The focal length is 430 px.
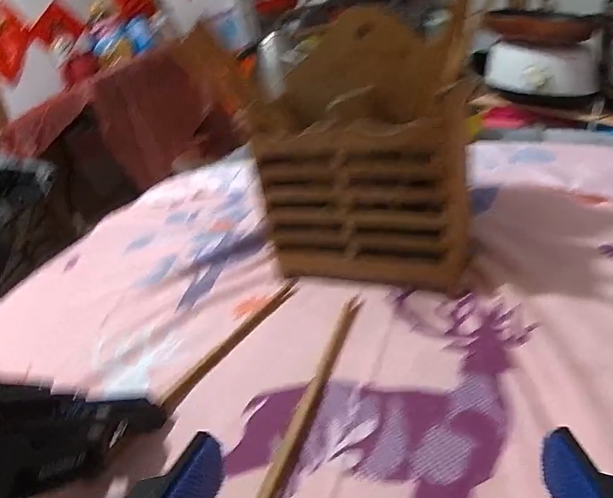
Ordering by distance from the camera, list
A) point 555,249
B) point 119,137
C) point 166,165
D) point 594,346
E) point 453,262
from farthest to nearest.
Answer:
1. point 166,165
2. point 119,137
3. point 555,249
4. point 453,262
5. point 594,346

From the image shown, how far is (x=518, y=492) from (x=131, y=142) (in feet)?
6.047

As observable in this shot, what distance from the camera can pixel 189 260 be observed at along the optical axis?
39.4 centimetres

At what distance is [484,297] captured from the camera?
258mm

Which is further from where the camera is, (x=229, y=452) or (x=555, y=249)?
(x=555, y=249)

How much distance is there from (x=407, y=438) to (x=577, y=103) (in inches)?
29.85

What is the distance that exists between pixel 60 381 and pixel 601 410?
1.179ft

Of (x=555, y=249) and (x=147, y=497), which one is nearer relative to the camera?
(x=147, y=497)

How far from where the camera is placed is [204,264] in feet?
1.264

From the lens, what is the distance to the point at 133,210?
2.061 ft

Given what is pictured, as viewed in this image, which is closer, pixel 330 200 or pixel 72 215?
pixel 330 200

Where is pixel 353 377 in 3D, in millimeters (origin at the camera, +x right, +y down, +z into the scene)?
(25, 70, 226)

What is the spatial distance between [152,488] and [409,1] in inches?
12.81

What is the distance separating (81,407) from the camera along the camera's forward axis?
7.85 inches

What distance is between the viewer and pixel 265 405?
22.3 cm

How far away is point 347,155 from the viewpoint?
0.884ft

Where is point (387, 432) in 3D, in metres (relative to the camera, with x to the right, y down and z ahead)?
(0.037, 0.087, 0.188)

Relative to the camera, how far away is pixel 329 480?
172mm

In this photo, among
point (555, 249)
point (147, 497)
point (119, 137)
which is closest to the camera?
point (147, 497)

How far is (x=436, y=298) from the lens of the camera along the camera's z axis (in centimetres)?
27.4

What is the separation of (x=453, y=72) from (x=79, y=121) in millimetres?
1839

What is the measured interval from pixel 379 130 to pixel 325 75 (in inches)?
3.57

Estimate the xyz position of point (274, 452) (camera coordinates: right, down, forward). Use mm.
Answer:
(-18, 98, 193)
